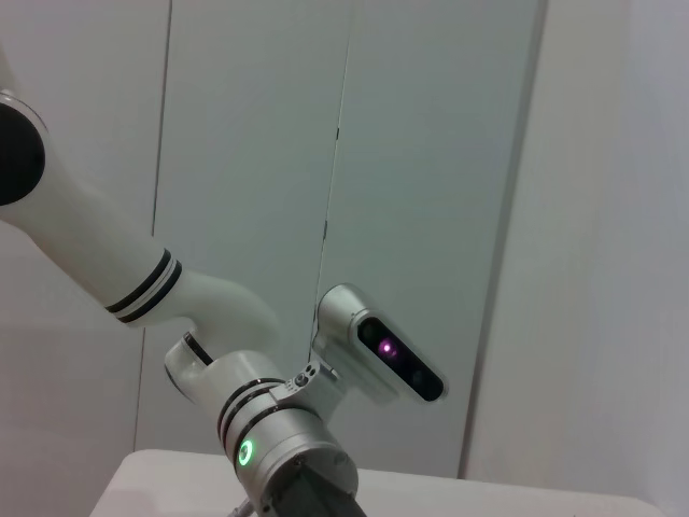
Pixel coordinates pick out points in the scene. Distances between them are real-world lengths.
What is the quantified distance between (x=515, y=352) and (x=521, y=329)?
0.05 meters

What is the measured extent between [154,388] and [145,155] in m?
0.52

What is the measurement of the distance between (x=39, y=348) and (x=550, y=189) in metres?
1.14

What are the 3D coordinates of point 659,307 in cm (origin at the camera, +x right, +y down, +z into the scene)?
(33.2, 5.1, 71.0)

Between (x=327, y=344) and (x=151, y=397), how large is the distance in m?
1.18

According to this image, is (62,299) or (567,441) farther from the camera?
(62,299)

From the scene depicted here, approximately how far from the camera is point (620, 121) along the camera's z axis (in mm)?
854

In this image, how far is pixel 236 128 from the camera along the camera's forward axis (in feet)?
4.55

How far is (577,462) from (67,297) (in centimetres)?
110.7

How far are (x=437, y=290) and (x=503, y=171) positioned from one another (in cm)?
28.1

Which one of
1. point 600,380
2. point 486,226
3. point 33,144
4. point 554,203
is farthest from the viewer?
point 486,226

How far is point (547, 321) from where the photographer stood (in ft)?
3.37

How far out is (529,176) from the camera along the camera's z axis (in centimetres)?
120.4

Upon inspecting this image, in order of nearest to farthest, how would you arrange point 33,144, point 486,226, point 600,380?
point 33,144
point 600,380
point 486,226

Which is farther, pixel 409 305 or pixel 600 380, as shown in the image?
pixel 409 305

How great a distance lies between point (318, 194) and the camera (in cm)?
139.1

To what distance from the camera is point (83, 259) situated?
384 mm

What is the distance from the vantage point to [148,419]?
148.6cm

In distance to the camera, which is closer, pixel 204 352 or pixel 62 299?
pixel 204 352

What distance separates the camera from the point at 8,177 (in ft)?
1.18

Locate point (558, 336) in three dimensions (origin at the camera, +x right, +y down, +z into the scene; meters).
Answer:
(0.307, 0.113, 0.974)

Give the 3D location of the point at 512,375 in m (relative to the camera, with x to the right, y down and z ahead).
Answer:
(0.284, 0.203, 1.155)

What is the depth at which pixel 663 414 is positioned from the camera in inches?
26.86
